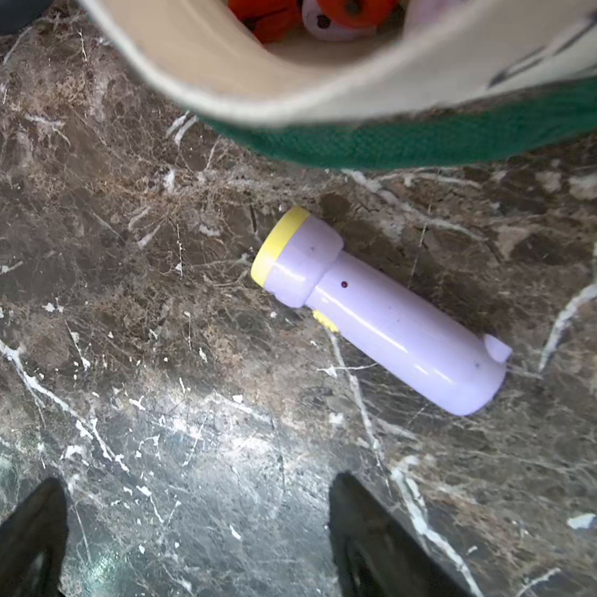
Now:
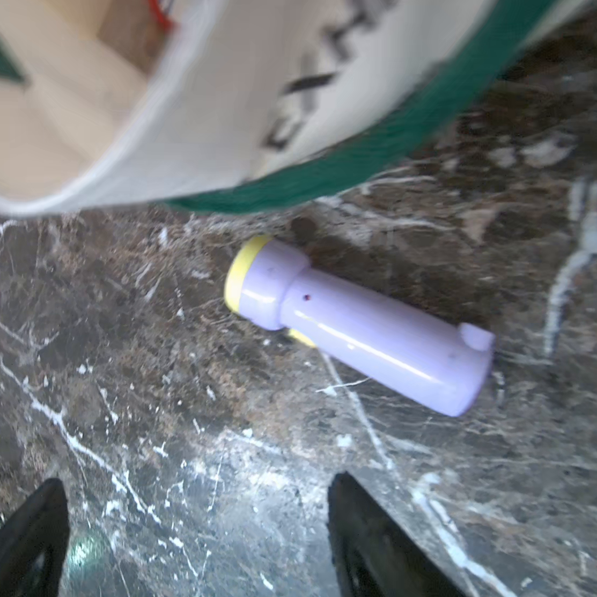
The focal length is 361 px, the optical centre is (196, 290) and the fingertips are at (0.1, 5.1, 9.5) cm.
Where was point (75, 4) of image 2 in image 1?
out of view
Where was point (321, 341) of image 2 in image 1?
[346, 328]
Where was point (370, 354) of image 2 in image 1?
[399, 351]
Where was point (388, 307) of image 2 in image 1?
[422, 308]
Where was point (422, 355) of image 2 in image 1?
[450, 361]
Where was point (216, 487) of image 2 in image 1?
[195, 445]
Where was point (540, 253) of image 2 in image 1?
[559, 280]
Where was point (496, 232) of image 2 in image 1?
[525, 252]
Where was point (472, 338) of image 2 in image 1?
[495, 351]
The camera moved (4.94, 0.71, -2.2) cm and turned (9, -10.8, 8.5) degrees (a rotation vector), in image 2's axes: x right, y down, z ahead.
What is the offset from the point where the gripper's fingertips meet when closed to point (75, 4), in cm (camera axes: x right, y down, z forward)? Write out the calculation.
In image 1: out of view, so can't triangulate
Depth by eye: about 19.9 cm
Right of the camera: about -6.7 cm
Down from the camera: about -14.7 cm
From the fingertips = (right, down, depth) - fingertips = (-6.7, -14.7, 19.9) - (0.1, 5.1, 9.5) = (-6.8, -19.8, 10.4) cm
Between the fingers? no
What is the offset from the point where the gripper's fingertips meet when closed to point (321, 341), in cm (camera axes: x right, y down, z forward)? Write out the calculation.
In image 1: (346, 328)
Lens distortion: small
With the camera's turn undone = (346, 328) rotated by (-9, 10.8, -8.5) degrees = (448, 363)
Shift in x = 448 - 321 = 127 px
Pixels from centre = 448 - 196 = 252 px
Depth = (focal length * move right - pixels from centre * move ahead) / shift = (361 * 4.94 - 252 * (-2.2)) / 127 = (1783.34 - (-554.4)) / 127 = 2337.74 / 127 = 18.4 cm
Right of the camera: about 6.3 cm
Down from the camera: about 2.4 cm
From the fingertips = (right, down, depth) - fingertips = (6.3, 2.4, 18.4) - (0.1, 5.1, 9.5) = (6.2, -2.7, 8.9) cm
Between the fingers? no
